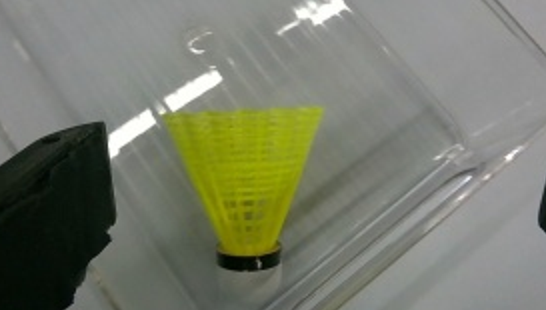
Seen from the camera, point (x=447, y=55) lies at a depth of 8.8 in.
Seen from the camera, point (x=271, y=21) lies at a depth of 8.8 in.
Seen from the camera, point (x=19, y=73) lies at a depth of 8.6 in.
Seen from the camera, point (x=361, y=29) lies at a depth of 8.8 in.
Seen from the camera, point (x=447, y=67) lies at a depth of 8.7 in.
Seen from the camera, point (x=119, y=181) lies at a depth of 8.3 in.
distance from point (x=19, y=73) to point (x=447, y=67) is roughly 8.6 in
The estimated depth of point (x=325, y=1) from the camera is 8.9 in.
